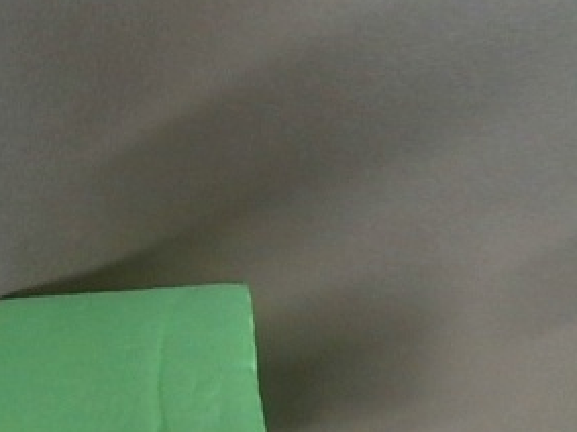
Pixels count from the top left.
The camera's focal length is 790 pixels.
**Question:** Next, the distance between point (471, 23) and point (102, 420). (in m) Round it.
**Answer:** 0.10 m

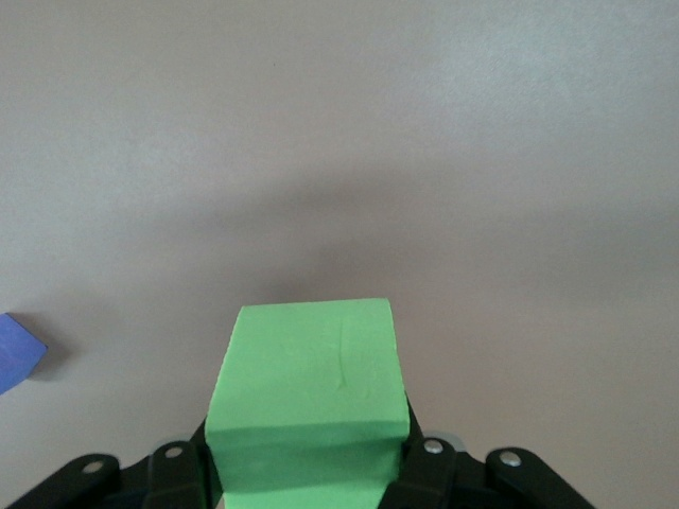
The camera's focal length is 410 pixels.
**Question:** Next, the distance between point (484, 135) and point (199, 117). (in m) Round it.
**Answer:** 0.22 m

